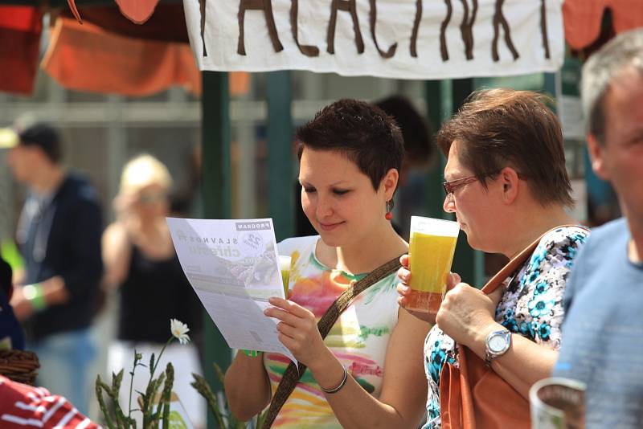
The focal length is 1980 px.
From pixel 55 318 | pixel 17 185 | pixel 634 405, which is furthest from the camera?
pixel 17 185

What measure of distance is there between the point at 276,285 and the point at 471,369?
57cm

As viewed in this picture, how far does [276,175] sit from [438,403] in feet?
9.78

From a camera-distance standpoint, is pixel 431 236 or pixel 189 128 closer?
pixel 431 236

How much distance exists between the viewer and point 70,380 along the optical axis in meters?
11.9

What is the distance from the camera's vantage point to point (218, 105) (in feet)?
26.5

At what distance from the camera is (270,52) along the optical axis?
5.96m

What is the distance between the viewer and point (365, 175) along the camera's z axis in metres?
5.31

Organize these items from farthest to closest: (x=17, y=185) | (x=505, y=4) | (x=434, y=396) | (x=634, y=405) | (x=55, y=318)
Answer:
(x=17, y=185)
(x=55, y=318)
(x=505, y=4)
(x=434, y=396)
(x=634, y=405)

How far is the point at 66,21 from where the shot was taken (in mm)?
9883

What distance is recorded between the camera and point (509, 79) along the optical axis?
11.0 metres

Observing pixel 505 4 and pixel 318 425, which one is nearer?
pixel 318 425

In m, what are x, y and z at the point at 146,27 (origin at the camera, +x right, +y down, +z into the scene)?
(-0.82, -0.88, 9.31)

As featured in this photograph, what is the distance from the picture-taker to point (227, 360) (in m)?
8.02

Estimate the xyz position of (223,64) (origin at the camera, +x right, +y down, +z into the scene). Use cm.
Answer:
(-29, -44, 583)

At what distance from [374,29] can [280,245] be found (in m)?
0.82

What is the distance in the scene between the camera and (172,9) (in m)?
8.82

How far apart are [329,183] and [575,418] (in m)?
2.48

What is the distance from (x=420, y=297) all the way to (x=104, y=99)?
1870cm

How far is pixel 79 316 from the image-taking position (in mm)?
12000

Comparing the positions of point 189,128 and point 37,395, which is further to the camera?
point 189,128

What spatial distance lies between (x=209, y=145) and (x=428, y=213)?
1.98 metres

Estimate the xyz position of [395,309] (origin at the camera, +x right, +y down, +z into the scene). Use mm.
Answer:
(195, 250, 5207)
